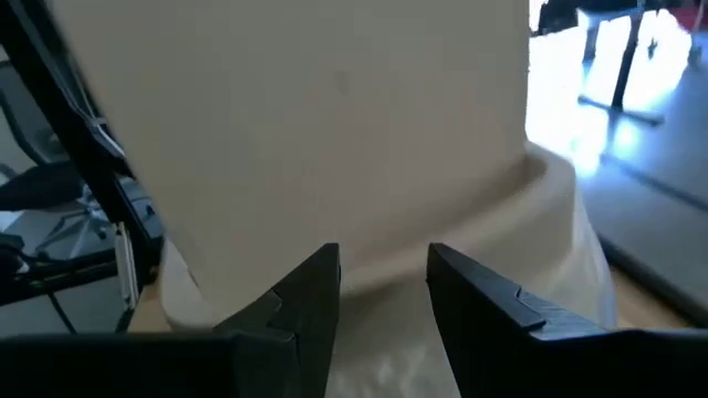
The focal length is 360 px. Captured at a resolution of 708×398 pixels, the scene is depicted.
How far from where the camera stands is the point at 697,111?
8.652ft

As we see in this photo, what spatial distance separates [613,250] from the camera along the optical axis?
52.6cm

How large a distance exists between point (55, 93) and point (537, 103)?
362.1 centimetres

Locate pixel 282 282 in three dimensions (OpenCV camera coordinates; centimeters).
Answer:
(-1.5, 1.8, 7.7)

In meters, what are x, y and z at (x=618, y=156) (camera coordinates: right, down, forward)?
(1.735, -0.280, 2.318)

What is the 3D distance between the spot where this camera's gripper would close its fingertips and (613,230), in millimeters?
2082

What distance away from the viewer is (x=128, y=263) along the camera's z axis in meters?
0.62

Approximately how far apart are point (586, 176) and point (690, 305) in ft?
6.76

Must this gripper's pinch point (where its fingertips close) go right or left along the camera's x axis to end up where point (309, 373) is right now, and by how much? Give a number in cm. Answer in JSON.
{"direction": "left", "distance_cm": 1.8}

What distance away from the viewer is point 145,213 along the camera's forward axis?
0.66 metres

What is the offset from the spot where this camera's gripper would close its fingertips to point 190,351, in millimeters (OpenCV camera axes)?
(-26, -4, -76)

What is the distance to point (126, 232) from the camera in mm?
629

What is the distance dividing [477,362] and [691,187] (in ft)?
8.55

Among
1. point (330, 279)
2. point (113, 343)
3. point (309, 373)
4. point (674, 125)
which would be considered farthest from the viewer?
point (674, 125)

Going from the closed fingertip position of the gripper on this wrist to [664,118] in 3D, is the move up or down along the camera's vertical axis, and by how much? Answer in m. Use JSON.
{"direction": "up", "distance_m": 0.618}

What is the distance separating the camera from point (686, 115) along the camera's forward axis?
262.3 centimetres

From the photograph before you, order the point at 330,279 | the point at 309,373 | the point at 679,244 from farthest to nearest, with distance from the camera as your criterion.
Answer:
1. the point at 679,244
2. the point at 330,279
3. the point at 309,373

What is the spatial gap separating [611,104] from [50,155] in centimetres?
409.1

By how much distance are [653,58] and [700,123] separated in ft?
4.64

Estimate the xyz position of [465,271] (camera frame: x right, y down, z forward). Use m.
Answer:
(0.026, 0.017, 0.084)

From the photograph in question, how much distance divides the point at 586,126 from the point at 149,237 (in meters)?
3.11

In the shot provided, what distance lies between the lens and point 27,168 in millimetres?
2148

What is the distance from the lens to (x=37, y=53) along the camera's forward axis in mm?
481

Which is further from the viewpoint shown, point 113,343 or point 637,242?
point 637,242

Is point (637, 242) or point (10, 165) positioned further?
point (10, 165)

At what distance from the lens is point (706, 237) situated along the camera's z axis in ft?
5.30

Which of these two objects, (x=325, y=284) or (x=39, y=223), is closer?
(x=325, y=284)
